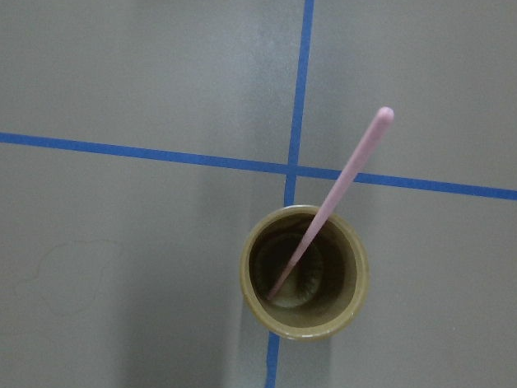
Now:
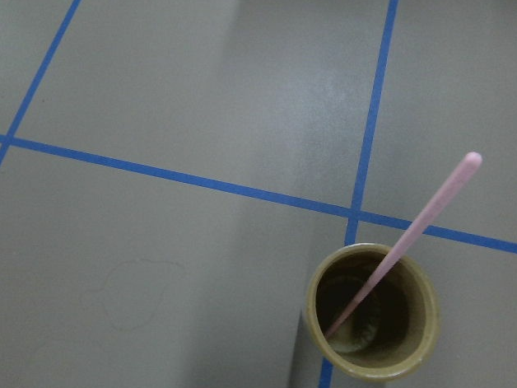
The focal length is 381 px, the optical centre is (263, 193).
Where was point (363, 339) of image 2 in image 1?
[308, 292]
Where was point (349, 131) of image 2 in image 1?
[280, 83]
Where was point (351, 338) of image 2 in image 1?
[296, 292]
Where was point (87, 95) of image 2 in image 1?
out of view
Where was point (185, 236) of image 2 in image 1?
[119, 211]
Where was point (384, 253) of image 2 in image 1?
[313, 213]
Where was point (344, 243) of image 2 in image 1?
[283, 201]
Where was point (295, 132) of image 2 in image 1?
[225, 88]
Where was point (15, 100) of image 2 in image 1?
out of view
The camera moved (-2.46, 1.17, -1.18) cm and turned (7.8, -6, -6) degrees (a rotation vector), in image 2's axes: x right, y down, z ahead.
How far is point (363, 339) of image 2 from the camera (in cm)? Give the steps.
Same point in image 1: (308, 292)
Lens distortion: small
Corrected for the turn = (308, 292) rotated by (-7.8, 6, 6) degrees = (338, 359)
Disparity in x = 338 - 363 = -25 px
Pixels from centre = 338 - 263 = 75 px
Depth = (focal length · move right - pixels from centre · move ahead) / disparity = (381 · (-2.46) - 75 · (-1.18)) / (-25) = (-937.26 - (-88.5)) / (-25) = -848.76 / (-25) = 34.0 cm
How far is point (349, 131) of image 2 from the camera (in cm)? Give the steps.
Same point in image 1: (280, 83)
Lens distortion: small
Corrected for the turn = (280, 83) rotated by (-7.8, 6, 6) degrees = (328, 141)
Disparity in x = 328 - 349 = -21 px
Pixels from centre = 328 - 263 = 65 px
Depth = (focal length · move right - pixels from centre · move ahead) / disparity = (381 · (-2.46) - 65 · (-1.18)) / (-21) = (-937.26 - (-76.7)) / (-21) = -860.56 / (-21) = 41.0 cm
